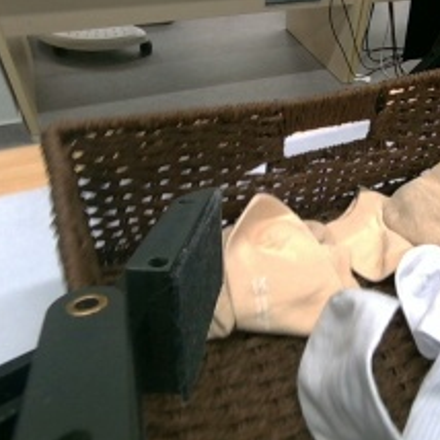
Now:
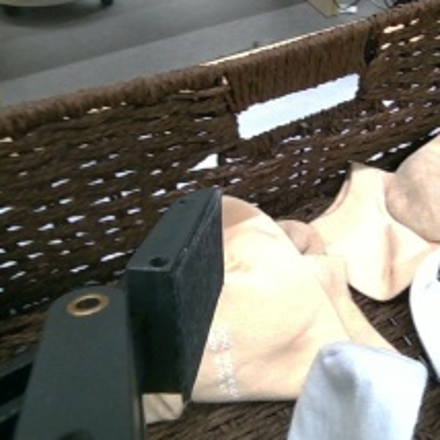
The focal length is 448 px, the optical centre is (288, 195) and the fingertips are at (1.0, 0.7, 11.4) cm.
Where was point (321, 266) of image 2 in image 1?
[333, 252]
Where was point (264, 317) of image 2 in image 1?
[291, 277]
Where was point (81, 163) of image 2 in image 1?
[180, 157]
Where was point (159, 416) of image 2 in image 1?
[214, 333]
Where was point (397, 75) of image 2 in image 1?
[397, 124]
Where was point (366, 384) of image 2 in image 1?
[361, 304]
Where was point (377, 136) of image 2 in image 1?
[380, 167]
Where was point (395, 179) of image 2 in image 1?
[391, 200]
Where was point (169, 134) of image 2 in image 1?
[238, 145]
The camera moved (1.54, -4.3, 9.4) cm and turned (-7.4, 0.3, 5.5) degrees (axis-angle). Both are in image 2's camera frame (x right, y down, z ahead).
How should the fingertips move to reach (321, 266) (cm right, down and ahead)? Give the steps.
Same point in image 1: (333, 252)
Lens distortion: small
Without the rotation = (333, 252) rotated by (7.4, -0.3, -5.5) degrees = (333, 189)
Shift in y = 189 - 266 = -77 px
Pixels from centre = 189 - 195 = -6 px
Depth = (focal length * move down - pixels from centre * move ahead) / shift = (448 * (-4.3) - (-6) * 9.4) / (-77) = (-1926.4 - (-56.4)) / (-77) = -1870 / (-77) = 24.3 cm
Right of the camera = (x - centre x) * depth / focal length = (321 - 288) * 24.3 / 448 = 1.8 cm
Down from the camera = (y - centre y) * depth / focal length = (266 - 195) * 24.3 / 448 = 3.9 cm
Offset = (right, down, depth) - fingertips = (1.8, 3.9, 24.3) - (1.0, 0.7, 11.4) = (0.8, 3.2, 12.9) cm
Is that point where the fingertips would close? no
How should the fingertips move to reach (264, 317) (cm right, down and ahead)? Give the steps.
Same point in image 1: (291, 277)
Lens distortion: small
Without the rotation = (291, 277) rotated by (7.4, -0.3, -5.5) degrees = (294, 218)
Shift in y = 218 - 317 = -99 px
Pixels from centre = 218 - 195 = 23 px
Depth = (focal length * move down - pixels from centre * move ahead) / shift = (448 * (-4.3) - 23 * 9.4) / (-99) = (-1926.4 - 216.2) / (-99) = -2142.6 / (-99) = 21.6 cm
Right of the camera = (x - centre x) * depth / focal length = (264 - 288) * 21.6 / 448 = -1.2 cm
Down from the camera = (y - centre y) * depth / focal length = (317 - 195) * 21.6 / 448 = 5.9 cm
Offset = (right, down, depth) - fingertips = (-1.2, 5.9, 21.6) - (1.0, 0.7, 11.4) = (-2.2, 5.2, 10.2) cm
Is that point where the fingertips would close? no
